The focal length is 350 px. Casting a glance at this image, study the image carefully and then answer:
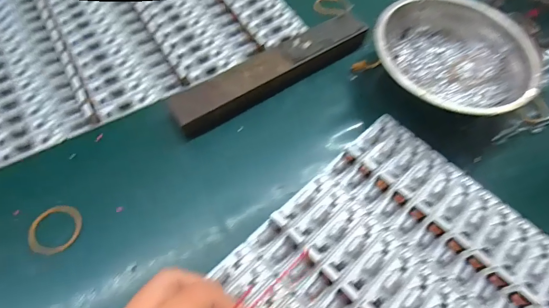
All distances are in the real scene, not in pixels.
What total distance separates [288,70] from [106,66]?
0.156m

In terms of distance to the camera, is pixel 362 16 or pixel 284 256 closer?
pixel 284 256

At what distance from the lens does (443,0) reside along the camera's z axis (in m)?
0.313

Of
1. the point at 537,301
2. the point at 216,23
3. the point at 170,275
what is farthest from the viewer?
the point at 216,23

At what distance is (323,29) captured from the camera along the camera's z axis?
0.316 m

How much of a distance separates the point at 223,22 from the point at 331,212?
0.210m

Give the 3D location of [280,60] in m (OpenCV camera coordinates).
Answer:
(0.005, -0.077, 0.294)

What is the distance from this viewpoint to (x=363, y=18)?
349 mm

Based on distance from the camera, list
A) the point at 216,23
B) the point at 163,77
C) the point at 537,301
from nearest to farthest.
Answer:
the point at 537,301 → the point at 163,77 → the point at 216,23

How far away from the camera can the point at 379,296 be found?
0.218 m

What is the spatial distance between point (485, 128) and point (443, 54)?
0.077 m

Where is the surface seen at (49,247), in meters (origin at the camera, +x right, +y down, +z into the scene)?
(-0.146, 0.061, 0.229)

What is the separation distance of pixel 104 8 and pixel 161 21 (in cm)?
6.1

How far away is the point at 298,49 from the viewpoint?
0.301 m

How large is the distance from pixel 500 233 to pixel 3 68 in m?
0.400

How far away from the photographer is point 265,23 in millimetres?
335

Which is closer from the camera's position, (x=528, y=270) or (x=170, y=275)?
(x=170, y=275)

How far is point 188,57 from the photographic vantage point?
30.9cm

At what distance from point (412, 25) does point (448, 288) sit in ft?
0.735

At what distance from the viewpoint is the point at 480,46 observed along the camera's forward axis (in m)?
0.315

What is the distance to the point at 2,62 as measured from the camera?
29.9 cm

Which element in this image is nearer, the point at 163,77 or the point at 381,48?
the point at 381,48

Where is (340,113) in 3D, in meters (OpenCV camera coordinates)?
(0.055, -0.033, 0.292)
